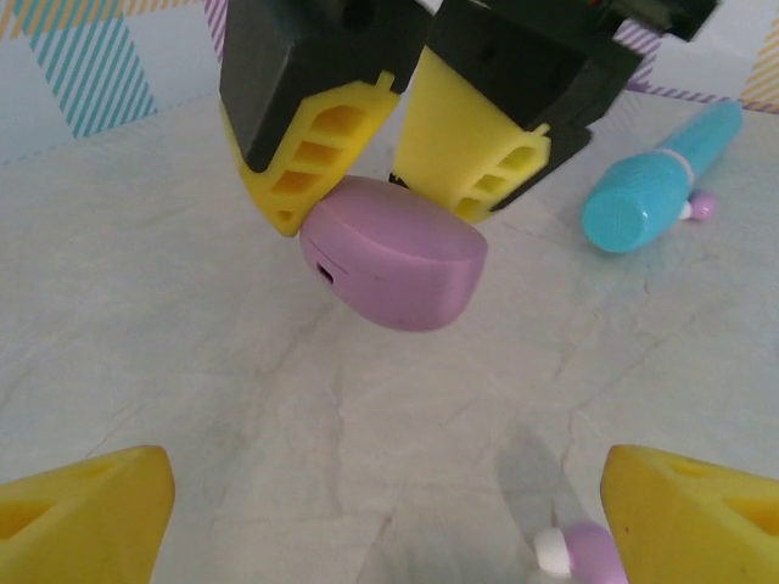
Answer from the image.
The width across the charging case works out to 5 centimetres.
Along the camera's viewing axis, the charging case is 11 centimetres out.
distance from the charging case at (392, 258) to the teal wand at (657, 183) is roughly 19 centimetres
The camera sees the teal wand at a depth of 24 centimetres.
